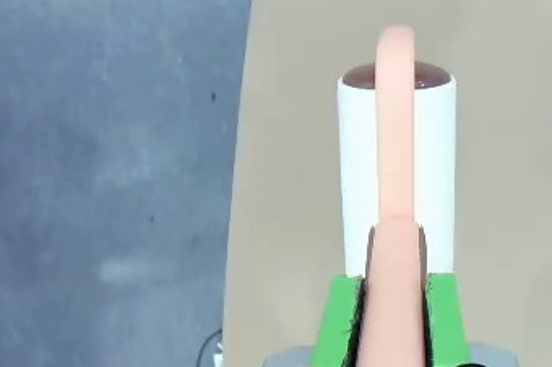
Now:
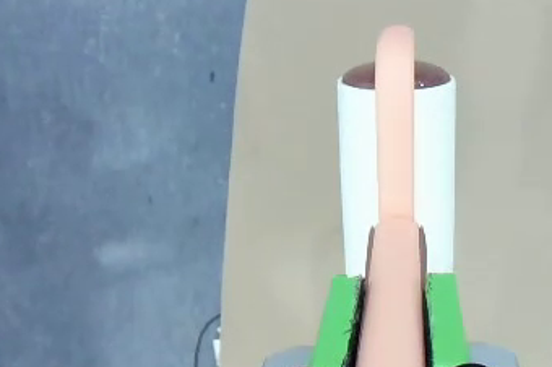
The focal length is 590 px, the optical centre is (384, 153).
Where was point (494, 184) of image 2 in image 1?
[484, 186]
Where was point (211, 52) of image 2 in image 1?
[213, 73]
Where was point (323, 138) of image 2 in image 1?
[322, 143]
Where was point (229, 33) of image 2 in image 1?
[230, 54]
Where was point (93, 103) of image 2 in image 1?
[96, 122]
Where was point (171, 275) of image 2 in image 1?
[172, 292]
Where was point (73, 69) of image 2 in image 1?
[77, 88]
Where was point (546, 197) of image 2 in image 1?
[533, 198]
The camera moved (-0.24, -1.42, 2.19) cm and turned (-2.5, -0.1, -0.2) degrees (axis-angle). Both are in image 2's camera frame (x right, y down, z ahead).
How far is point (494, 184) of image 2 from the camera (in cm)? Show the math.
Same point in image 1: (484, 186)
Lens distortion: small
Corrected for the turn = (484, 186) rotated by (2.5, 0.1, 0.2) degrees = (485, 161)
Shift in y = 161 - 184 = -23 px
Pixels from centre = 161 - 153 = 8 px
Depth = (focal length × move down - pixels from centre × move ahead) / shift = (590 × (-1.42) - 8 × 2.19) / (-23) = (-837.8 - 17.52) / (-23) = -855.32 / (-23) = 37.2 cm
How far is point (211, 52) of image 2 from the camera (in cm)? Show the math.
Same point in image 1: (213, 73)
Lens distortion: too large to triangulate
Estimated depth ≈ 112.2 cm
